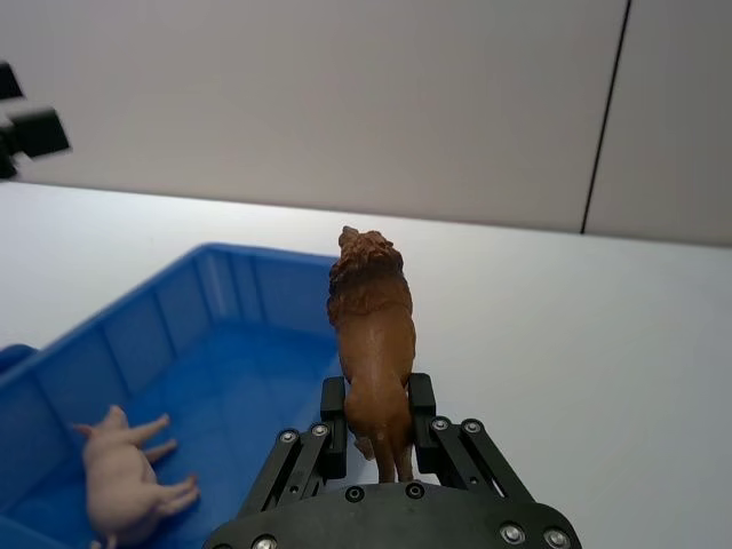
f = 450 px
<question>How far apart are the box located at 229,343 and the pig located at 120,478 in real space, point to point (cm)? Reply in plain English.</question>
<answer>The actual distance between the box located at 229,343 and the pig located at 120,478 is close to 15.1 cm.</answer>
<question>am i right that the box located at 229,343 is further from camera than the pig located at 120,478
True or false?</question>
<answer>True</answer>
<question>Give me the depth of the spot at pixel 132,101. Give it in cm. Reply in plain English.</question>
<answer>The camera sees the spot at pixel 132,101 at a depth of 63.9 cm.</answer>
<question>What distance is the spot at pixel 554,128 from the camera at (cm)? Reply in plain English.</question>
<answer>The depth of the spot at pixel 554,128 is 47.9 cm.</answer>
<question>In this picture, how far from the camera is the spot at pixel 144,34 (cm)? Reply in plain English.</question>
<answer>The distance between the lens and the spot at pixel 144,34 is 58.2 cm.</answer>
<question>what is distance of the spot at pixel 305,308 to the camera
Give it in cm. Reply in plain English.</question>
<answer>From the lens, the spot at pixel 305,308 is about 36.3 cm away.</answer>
